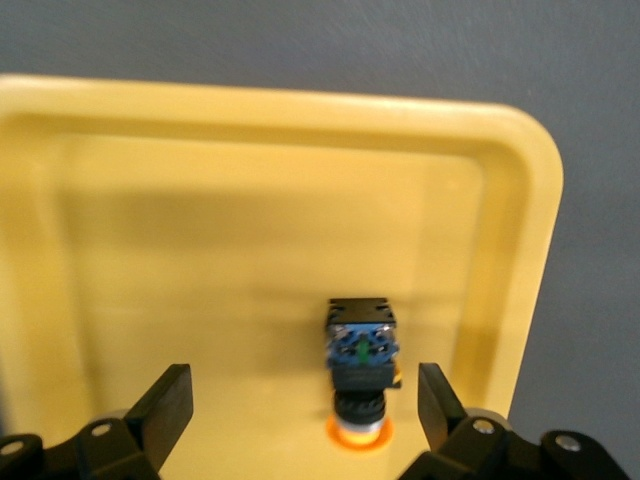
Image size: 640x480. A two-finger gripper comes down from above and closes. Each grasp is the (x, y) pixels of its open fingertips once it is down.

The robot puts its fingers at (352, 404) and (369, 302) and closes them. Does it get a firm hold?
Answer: No

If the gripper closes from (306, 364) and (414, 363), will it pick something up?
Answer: Yes

